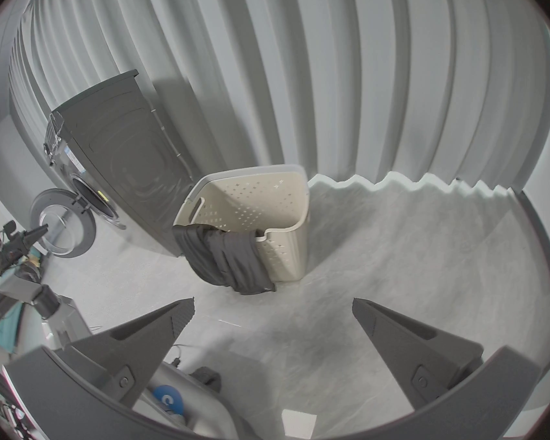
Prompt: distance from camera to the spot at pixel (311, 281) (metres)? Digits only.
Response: 0.615

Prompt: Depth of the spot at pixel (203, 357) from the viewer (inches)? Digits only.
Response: 19.2

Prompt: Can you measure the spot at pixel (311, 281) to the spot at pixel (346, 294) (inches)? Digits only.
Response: 5.4

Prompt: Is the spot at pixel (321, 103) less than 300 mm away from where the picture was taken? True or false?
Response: False

